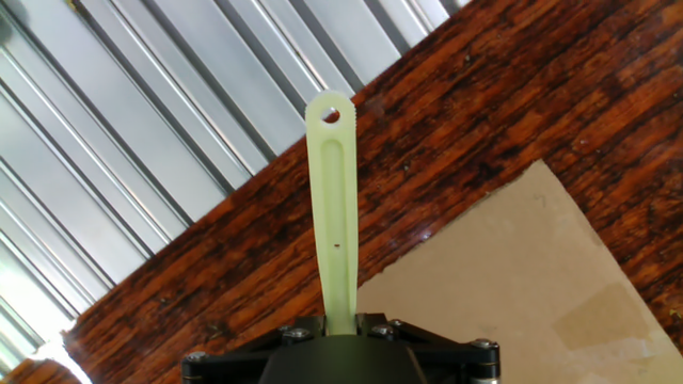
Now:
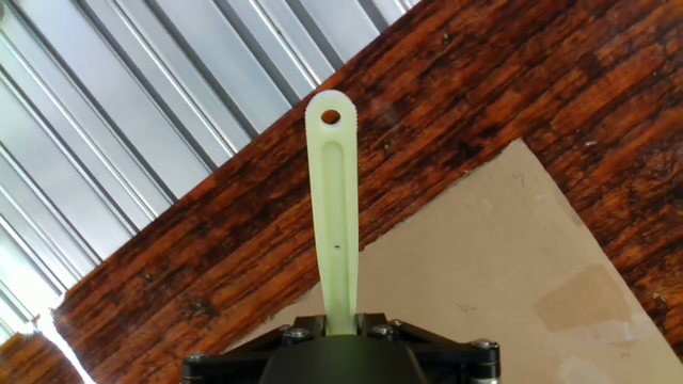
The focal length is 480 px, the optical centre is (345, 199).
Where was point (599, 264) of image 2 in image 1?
[618, 282]
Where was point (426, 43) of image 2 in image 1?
[447, 65]
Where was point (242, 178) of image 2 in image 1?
[260, 200]
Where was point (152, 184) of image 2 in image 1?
[167, 206]
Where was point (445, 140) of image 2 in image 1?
[466, 161]
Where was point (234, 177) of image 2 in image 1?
[251, 200]
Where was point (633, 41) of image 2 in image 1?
[655, 62]
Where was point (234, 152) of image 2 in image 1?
[251, 174]
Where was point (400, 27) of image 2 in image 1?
[422, 49]
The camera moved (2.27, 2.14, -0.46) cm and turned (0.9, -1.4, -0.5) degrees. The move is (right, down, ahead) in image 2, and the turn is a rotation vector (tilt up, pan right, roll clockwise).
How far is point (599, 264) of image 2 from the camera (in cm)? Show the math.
Match in image 1: (618, 282)
Lens distortion: small
With the camera's turn undone = (618, 282) rotated by (-0.9, 1.4, 0.5) degrees = (634, 294)
Shift in x = 634 - 599 = 35 px
Pixels from centre = 634 - 345 = 289 px
Depth = (focal length * move right - pixels from centre * move ahead) / shift = (480 * 2.27 - 289 * (-0.46)) / 35 = (1089.6 - (-132.94)) / 35 = 1222.54 / 35 = 34.9 cm
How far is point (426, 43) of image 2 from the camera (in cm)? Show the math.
Match in image 1: (447, 65)
Lens distortion: small
With the camera's turn undone = (447, 65) rotated by (-0.9, 1.4, 0.5) degrees = (460, 73)
Shift in x = 460 - 426 = 34 px
Pixels from centre = 460 - 345 = 115 px
Depth = (focal length * move right - pixels from centre * move ahead) / shift = (480 * 2.27 - 115 * (-0.46)) / 34 = (1089.6 - (-52.9)) / 34 = 1142.5 / 34 = 33.6 cm
